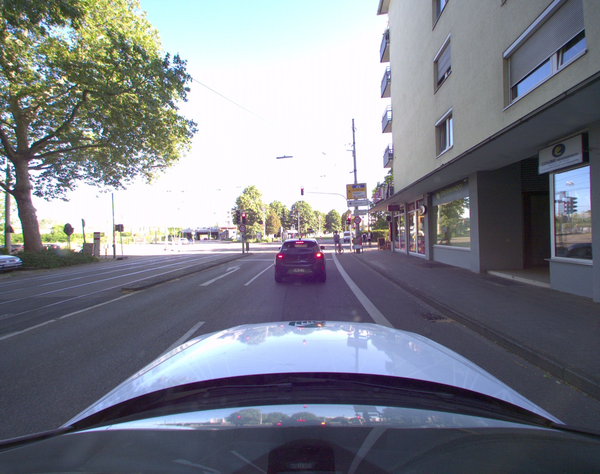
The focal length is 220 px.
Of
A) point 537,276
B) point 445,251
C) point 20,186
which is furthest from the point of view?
point 20,186

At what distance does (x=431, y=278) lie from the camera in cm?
667

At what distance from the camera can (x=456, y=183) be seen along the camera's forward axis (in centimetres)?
843

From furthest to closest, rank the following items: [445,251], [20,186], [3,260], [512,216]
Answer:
1. [20,186]
2. [3,260]
3. [445,251]
4. [512,216]

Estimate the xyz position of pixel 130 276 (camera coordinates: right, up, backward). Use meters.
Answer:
(-6.96, -1.63, -9.00)

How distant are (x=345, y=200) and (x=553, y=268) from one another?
44.1 ft

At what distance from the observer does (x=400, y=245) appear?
15.2 meters

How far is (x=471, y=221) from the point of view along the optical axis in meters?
7.35

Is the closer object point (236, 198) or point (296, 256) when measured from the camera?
point (296, 256)

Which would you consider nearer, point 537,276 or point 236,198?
point 537,276

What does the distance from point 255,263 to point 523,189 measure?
11.4 m

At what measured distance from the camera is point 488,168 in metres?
6.82

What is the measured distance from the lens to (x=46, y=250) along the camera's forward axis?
14487mm

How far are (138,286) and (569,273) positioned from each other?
10.4 m

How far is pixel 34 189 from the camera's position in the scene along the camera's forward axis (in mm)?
14521

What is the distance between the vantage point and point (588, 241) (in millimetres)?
4063

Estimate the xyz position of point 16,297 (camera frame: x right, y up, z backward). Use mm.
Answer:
(-7644, -1629, -5962)

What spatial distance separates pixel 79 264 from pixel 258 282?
1547 centimetres

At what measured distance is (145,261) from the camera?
15705mm

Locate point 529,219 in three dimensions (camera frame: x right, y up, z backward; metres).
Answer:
(7.13, 0.49, -7.10)

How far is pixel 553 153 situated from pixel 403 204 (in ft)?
32.3

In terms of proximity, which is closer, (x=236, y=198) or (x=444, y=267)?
(x=444, y=267)

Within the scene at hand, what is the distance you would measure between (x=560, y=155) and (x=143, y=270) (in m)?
14.5
